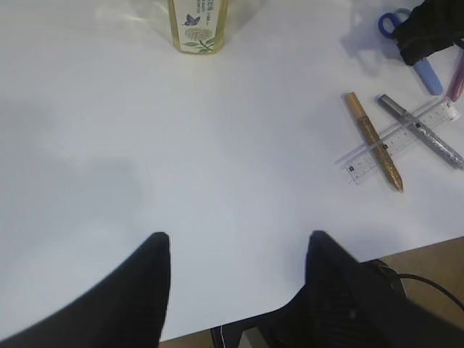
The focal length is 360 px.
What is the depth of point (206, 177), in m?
0.398
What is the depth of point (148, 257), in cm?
9.7
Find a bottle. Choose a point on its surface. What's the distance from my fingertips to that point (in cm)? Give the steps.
Where the fingertips would meet: at (238, 256), depth ≈ 12.0 cm
Bottle: at (197, 25), depth ≈ 36.1 cm
Ahead = object depth − fingertip depth = 36.1 − 12.0 = 24.1 cm
Right of the fingertips ≈ -3.7 cm
Down from the fingertips ≈ -16.9 cm
Distance = √(ahead² + right² + down²) = √(24.1² + (-3.7)² + (-16.9)²) = 29.7 cm
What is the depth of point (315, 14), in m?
0.451
